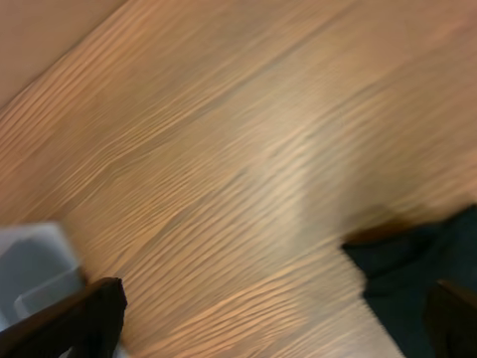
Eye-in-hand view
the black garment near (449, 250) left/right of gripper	right
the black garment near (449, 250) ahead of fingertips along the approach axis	18.9 centimeters
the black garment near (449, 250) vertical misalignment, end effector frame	down 12.6 centimeters
